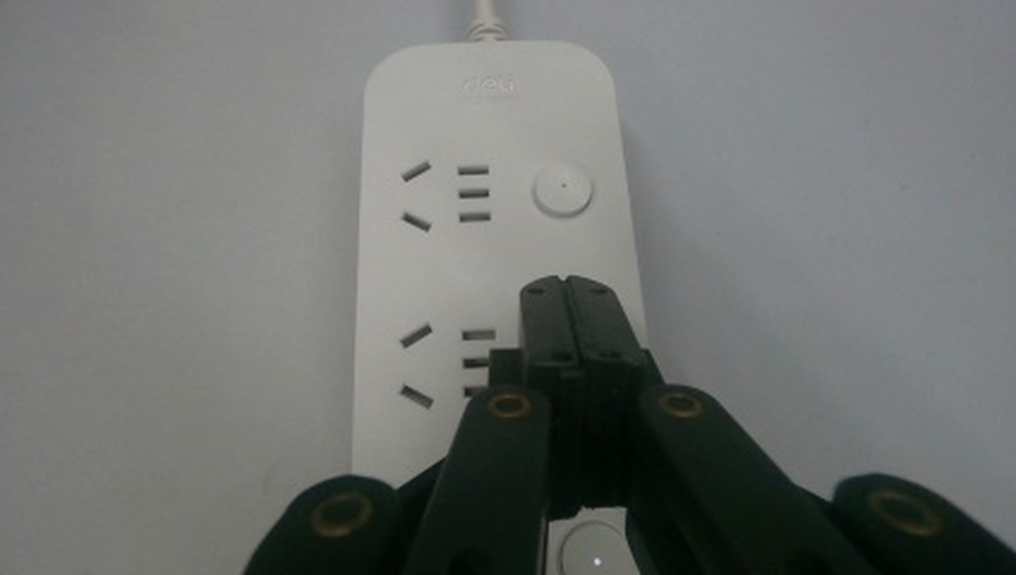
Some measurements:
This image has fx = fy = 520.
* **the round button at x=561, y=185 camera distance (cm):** 13
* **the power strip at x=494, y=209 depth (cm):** 13
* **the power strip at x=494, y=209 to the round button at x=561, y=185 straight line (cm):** 2
